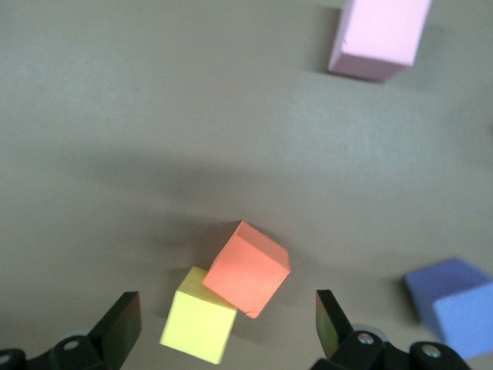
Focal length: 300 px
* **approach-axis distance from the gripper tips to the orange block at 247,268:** 0.109 m.
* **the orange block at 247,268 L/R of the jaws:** Right.
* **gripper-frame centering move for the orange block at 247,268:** 0.011 m to the right, then 0.029 m down.
